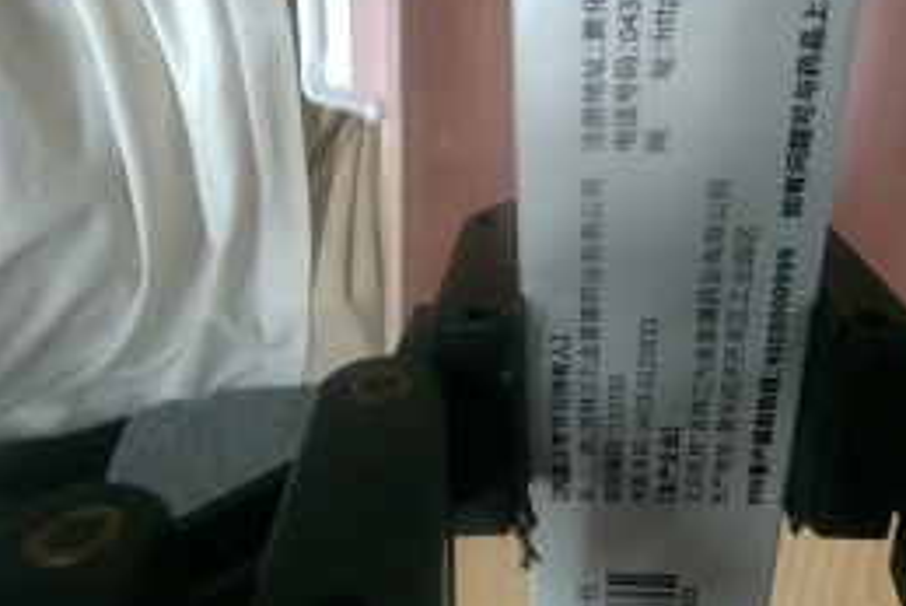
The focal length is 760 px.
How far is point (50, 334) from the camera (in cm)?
32.5
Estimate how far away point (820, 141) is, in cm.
7.2
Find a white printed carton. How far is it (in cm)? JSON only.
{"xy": [683, 40], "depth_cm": 6.9}
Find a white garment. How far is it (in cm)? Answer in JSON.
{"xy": [50, 127], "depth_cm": 27.3}
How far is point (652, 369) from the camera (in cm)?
8.2
